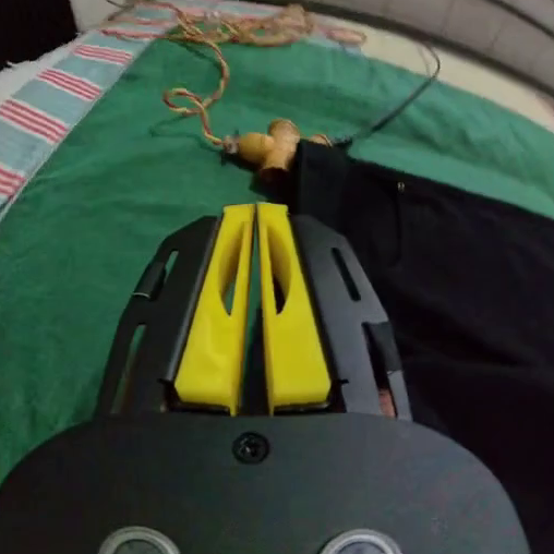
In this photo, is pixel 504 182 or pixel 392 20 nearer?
pixel 504 182

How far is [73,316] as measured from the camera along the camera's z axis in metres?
0.255

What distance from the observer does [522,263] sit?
34.7cm

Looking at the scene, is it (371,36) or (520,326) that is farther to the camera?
(371,36)

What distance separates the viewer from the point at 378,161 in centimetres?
40.6

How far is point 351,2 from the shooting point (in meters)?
0.811

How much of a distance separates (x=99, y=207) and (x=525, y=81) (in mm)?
1654

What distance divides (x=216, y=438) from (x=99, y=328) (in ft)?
0.832

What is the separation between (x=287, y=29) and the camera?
484mm

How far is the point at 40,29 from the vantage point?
0.392m

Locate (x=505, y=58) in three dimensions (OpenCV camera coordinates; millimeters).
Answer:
(1012, -861, 869)

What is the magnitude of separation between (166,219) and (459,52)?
1.325 meters

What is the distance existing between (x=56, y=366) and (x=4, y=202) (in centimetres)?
21.6

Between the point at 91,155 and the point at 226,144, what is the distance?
17.9 cm

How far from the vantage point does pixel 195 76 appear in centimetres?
41.0

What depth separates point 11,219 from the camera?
0.274 meters

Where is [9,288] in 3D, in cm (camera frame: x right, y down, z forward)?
(-27.7, 2.7, 24.9)

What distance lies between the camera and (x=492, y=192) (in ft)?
1.387

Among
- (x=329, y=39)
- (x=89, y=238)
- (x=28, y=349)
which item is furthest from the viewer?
(x=329, y=39)

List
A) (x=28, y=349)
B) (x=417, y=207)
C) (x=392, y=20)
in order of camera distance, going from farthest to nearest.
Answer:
(x=392, y=20) > (x=417, y=207) > (x=28, y=349)

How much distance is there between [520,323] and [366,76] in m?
0.467

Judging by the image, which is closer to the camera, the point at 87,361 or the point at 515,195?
the point at 87,361

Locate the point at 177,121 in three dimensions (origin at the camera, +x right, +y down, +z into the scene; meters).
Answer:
(-0.138, -0.210, 0.369)
